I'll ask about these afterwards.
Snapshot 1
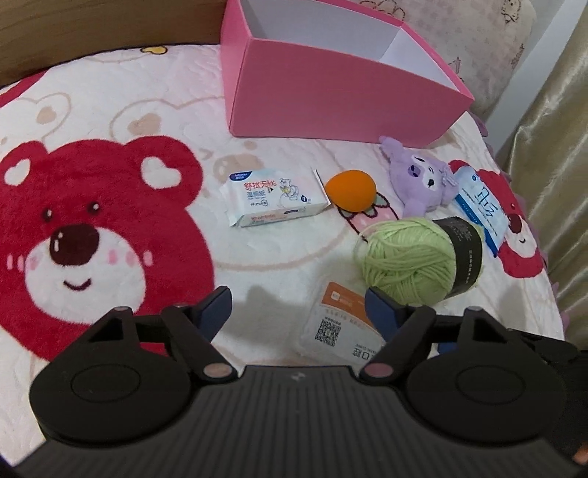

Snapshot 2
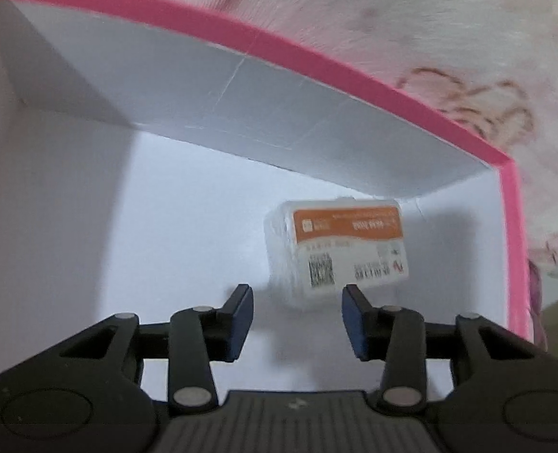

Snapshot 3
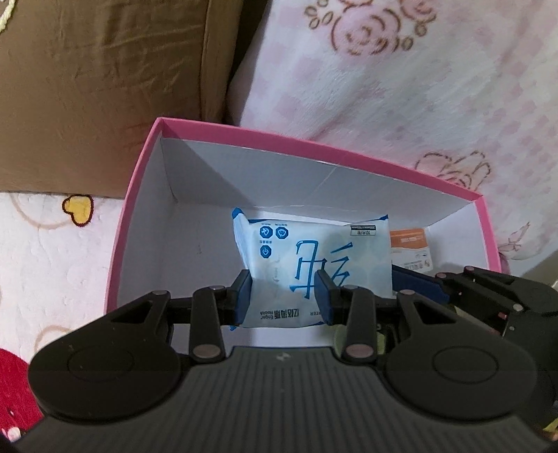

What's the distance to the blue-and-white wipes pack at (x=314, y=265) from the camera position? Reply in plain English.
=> It's roughly 151mm from the lens.
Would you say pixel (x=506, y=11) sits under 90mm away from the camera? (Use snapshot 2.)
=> No
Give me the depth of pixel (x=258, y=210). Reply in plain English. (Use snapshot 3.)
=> It's about 243mm away.
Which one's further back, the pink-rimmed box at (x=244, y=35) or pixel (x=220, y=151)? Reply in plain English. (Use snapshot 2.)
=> Pixel (x=220, y=151) is further away.
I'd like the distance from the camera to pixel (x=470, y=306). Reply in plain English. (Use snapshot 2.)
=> Somewhere near 208mm.
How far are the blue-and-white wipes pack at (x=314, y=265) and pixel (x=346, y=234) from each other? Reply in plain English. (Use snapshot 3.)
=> 30mm or so.
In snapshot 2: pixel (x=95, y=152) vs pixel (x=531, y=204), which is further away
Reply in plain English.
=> It would be pixel (x=531, y=204).
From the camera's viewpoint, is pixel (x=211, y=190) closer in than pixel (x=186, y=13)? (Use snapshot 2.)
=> No
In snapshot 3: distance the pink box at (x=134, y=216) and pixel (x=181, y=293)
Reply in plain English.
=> Approximately 100mm.
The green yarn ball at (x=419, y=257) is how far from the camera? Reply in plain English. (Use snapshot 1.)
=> 181mm or so.
